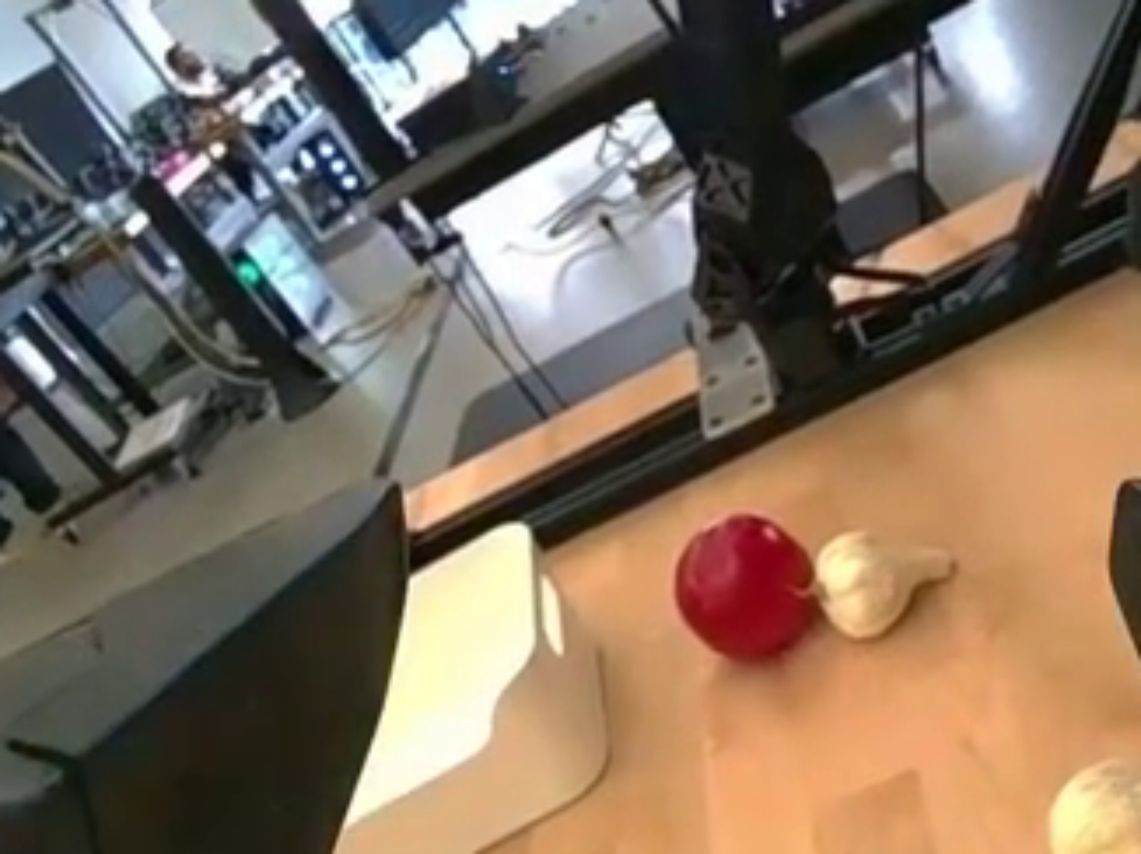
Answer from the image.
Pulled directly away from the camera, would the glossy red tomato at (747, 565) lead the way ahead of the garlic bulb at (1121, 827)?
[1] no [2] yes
2
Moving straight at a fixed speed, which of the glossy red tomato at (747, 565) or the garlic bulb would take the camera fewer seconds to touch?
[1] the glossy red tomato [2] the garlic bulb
2
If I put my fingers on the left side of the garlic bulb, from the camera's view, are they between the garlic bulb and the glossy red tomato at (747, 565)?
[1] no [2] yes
2
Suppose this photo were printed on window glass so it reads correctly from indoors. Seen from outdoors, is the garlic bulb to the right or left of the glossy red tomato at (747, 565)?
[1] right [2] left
2
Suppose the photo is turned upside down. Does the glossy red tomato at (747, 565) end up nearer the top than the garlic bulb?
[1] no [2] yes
1
